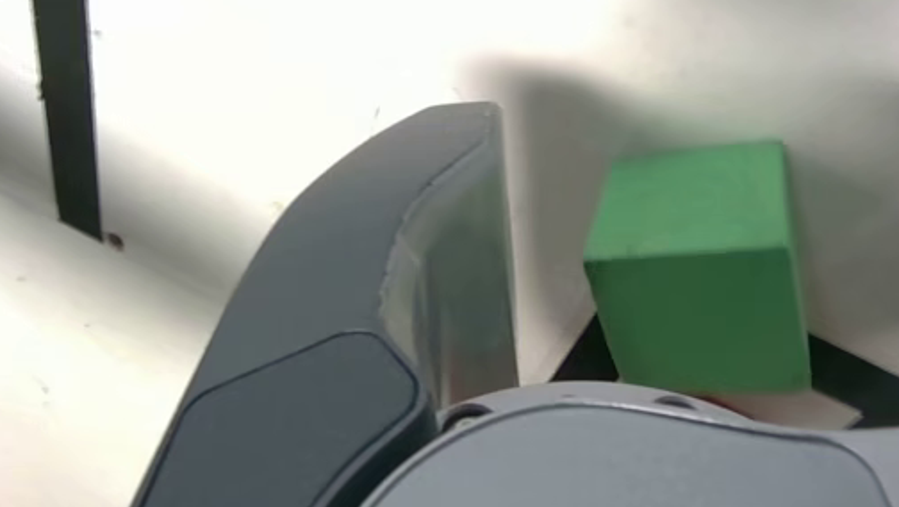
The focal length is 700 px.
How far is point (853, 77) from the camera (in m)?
0.146
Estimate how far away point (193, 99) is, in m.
0.207
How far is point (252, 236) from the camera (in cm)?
23.4
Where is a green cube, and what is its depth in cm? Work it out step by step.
Location: (689, 249)
Edge pixels: (593, 287), (797, 263)
Apparent size = √((797 − 593)² + (287 − 263)²) = 205 px
Real size ≈ 3.9 cm
Depth = focal length × real size ÷ apparent size = 700 × 3.9 ÷ 205 = 13.3 cm
